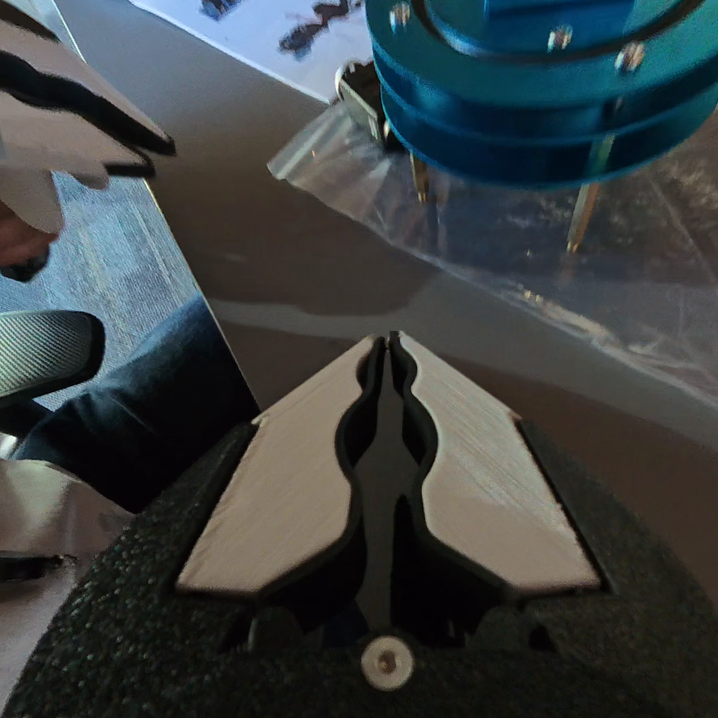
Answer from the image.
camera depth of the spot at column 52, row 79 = 18.1 centimeters.
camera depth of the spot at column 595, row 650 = 5.2 centimeters.
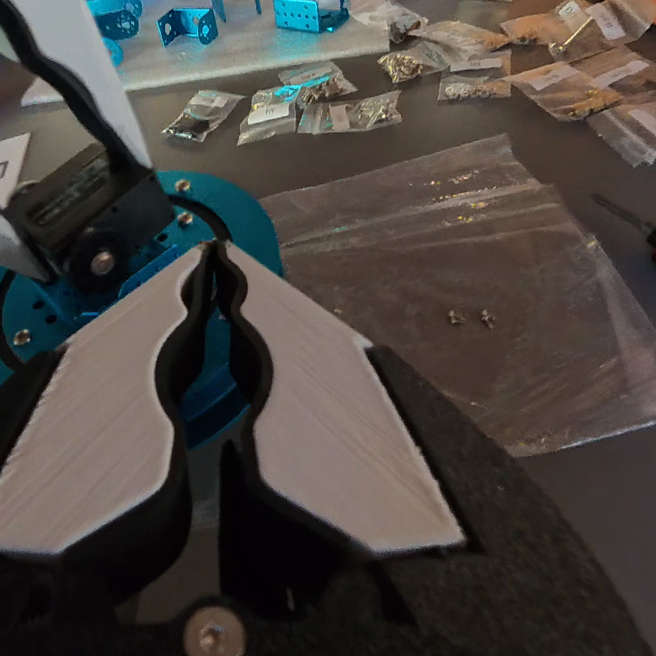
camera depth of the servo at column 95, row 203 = 14.3 centimeters.
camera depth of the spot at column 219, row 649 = 5.3 centimeters.
